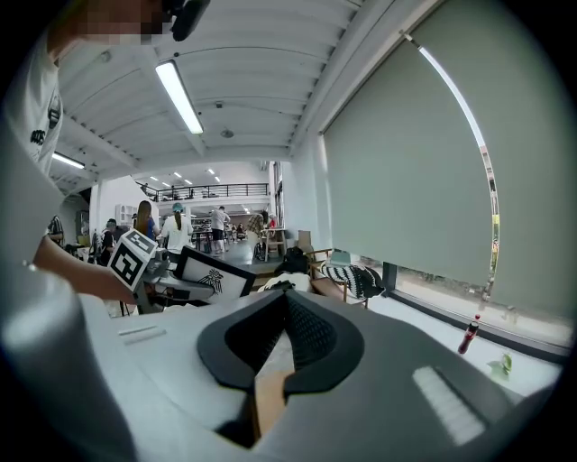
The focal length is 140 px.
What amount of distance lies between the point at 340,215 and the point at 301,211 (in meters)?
1.02

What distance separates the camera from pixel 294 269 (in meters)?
1.97

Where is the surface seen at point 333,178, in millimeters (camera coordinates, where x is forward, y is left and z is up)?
(1833, -652, 693)

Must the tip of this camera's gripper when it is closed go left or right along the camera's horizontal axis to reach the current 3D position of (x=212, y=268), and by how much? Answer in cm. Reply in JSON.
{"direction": "left", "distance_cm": 13.1}

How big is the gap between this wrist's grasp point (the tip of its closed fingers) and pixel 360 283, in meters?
1.04

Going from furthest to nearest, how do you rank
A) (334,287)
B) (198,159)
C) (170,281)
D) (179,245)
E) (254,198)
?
(254,198) > (198,159) > (179,245) > (334,287) > (170,281)

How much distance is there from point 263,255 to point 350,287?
2691 millimetres

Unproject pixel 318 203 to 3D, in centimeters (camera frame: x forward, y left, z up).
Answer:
(197.1, -46.2, 34.3)

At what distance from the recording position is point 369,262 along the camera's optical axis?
134.2 cm

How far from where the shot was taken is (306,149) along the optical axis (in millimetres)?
2150

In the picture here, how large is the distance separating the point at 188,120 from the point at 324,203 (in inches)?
88.62

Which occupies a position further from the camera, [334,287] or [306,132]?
[306,132]

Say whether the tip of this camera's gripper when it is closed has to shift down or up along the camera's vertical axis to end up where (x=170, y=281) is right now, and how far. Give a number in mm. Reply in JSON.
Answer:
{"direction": "down", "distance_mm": 39}

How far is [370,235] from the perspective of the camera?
1.23 m

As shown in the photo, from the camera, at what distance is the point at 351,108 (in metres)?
1.21

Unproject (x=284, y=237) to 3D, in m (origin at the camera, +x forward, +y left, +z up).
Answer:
(3.214, 0.075, -0.266)

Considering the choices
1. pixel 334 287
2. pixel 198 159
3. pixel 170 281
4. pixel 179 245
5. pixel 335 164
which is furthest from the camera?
pixel 198 159

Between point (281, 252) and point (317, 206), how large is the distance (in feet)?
6.40

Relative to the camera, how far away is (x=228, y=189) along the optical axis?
456.1 cm

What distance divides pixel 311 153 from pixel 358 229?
4.546 feet

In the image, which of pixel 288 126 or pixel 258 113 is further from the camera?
pixel 288 126

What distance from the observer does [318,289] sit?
1.33 m

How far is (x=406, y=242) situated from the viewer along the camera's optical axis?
0.85 m

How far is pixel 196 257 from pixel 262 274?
102.47 inches

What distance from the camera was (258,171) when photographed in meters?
4.68

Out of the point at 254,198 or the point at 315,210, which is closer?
the point at 315,210

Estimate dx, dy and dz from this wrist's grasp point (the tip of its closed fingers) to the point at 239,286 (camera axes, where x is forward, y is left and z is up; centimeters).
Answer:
(13.4, 8.6, -6.2)
